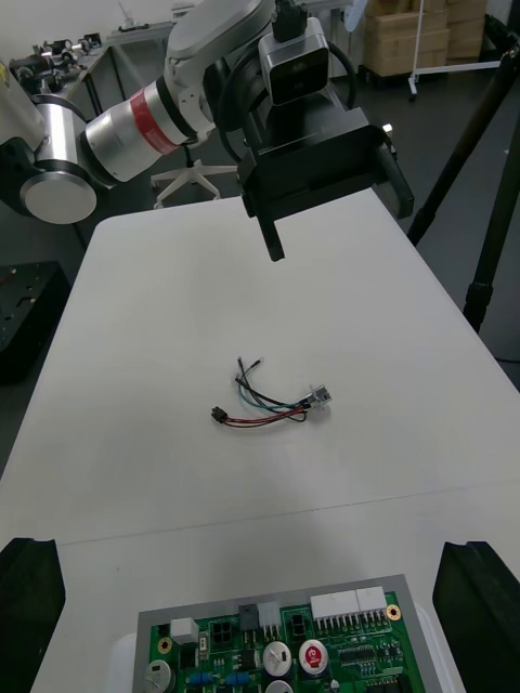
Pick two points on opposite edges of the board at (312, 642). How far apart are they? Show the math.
Real size: about 17.3 cm
Edges: (150, 642), (410, 642)
Size in pixels = 410 - 150 = 260 px
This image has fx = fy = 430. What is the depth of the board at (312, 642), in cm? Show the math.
Depth = focal length * real size / size in pixels = 430 * 17.3 / 260 = 28.6 cm
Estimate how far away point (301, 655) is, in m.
0.263
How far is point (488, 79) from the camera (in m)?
3.911
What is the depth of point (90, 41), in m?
3.557
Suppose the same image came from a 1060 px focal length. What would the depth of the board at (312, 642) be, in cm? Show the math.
Depth = focal length * real size / size in pixels = 1060 * 17.3 / 260 = 70.5 cm
